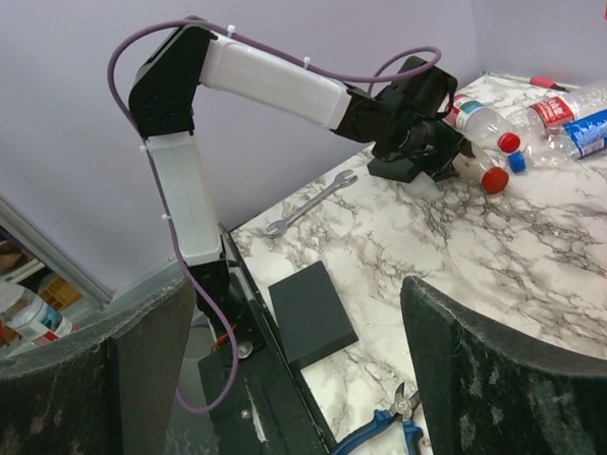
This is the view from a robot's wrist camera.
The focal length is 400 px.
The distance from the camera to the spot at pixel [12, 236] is 73 centimeters.
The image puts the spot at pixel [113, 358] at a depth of 9 centimeters.
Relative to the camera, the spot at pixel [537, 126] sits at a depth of 67 centimeters.
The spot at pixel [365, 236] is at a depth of 69 centimeters.
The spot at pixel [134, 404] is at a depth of 10 centimeters.
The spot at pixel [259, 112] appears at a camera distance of 83 centimeters.
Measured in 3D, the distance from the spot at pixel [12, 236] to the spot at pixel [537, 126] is 95 centimeters.
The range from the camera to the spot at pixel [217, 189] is 87 centimeters.
